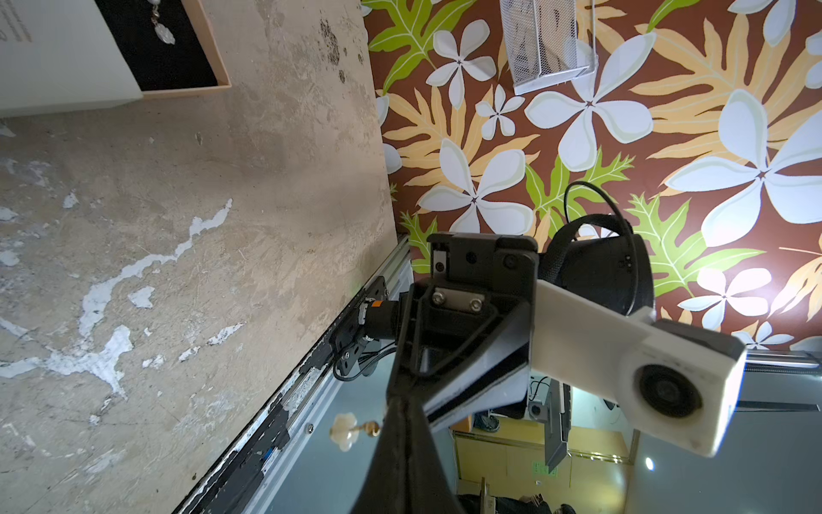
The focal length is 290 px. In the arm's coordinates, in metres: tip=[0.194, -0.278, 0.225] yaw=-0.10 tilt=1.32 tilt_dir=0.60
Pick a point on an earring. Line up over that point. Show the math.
Earring: at (161, 29)
Going straight down, the gripper lands at: (48, 374)
Gap right in the image ≈ 0.006 m
Gap up in the image ≈ 0.215 m
Image right, in the arm's axes = (cos(yaw), sin(yaw)) = (cos(-0.10), sin(-0.10)) = (0.995, -0.100)
Image up, in the arm's axes = (-sin(yaw), cos(yaw)) = (0.100, 0.995)
Move = gap right · image right + gap up · image up = 0.006 · (0.995, -0.100) + 0.215 · (0.100, 0.995) = (0.027, 0.213) m
Target = tip + move = (0.194, -0.278) + (0.027, 0.213) = (0.221, -0.065) m
Distance to move = √(0.027² + 0.213²) = 0.215 m
Lined up to begin with (within 0.02 m)? 0.215 ≥ 0.02, so no
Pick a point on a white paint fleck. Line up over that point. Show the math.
White paint fleck: at (224, 334)
Going straight down, the gripper lands at: (48, 374)
Gap right in the image ≈ 0.107 m
Gap up in the image ≈ 0.015 m
Image right, in the arm's axes = (cos(yaw), sin(yaw)) = (cos(-0.10), sin(-0.10)) = (0.995, -0.100)
Image up, in the arm's axes = (-sin(yaw), cos(yaw)) = (0.100, 0.995)
Move = gap right · image right + gap up · image up = 0.107 · (0.995, -0.100) + 0.015 · (0.100, 0.995) = (0.108, 0.004) m
Target = tip + move = (0.194, -0.278) + (0.108, 0.004) = (0.302, -0.274) m
Distance to move = √(0.108² + 0.004²) = 0.108 m
Lined up to begin with (within 0.02 m)? 0.108 ≥ 0.02, so no
